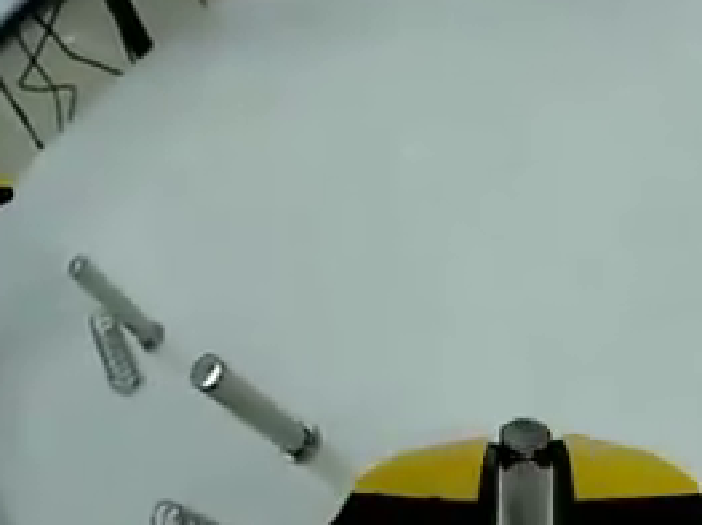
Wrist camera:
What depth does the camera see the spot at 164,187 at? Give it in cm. Its depth is about 36.9 cm.
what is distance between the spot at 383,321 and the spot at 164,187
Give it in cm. Somewhere around 21.4 cm.
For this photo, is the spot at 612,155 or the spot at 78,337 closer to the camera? I'd say the spot at 612,155.
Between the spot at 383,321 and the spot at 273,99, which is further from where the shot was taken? The more distant is the spot at 273,99.
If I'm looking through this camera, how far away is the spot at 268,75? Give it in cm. Its depth is about 41.6 cm.
